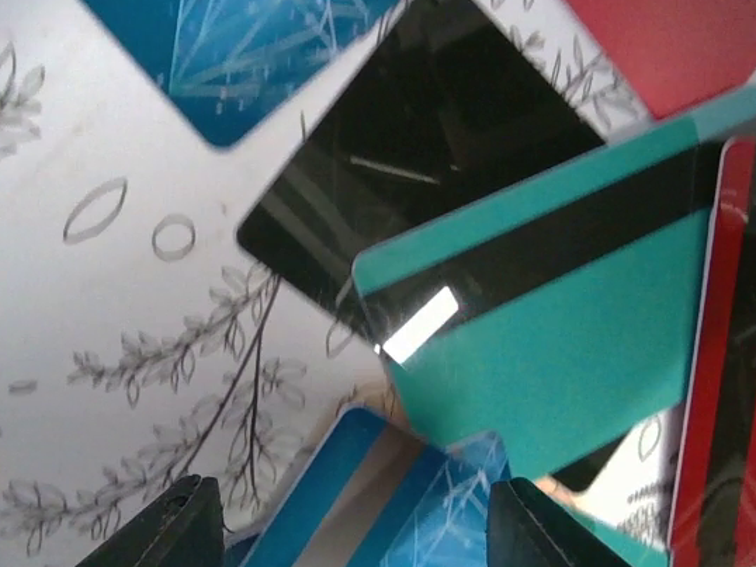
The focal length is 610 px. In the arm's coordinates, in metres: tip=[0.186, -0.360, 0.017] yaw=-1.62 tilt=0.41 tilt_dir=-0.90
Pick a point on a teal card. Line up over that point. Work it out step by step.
Teal card: pixel (531, 296)
Spot straight below the gripper: (343, 487)
Gap right in the image ≈ 0.036 m
Gap up in the image ≈ 0.030 m
Image right, in the arm's axes = (cos(yaw), sin(yaw)) = (cos(-1.62), sin(-1.62)) = (-0.049, -0.999)
Image up, in the arm's axes = (-sin(yaw), cos(yaw)) = (0.999, -0.049)
Move = gap right × image right + gap up × image up = 0.036 × (-0.049, -0.999) + 0.030 × (0.999, -0.049) = (0.028, -0.037) m
Goal = tip + move = (0.186, -0.360) + (0.028, -0.037) = (0.214, -0.397) m
Distance to move = √(0.028² + (-0.037)²) = 0.046 m
Lined up to begin with (within 0.02 m)? 0.046 ≥ 0.02, so no
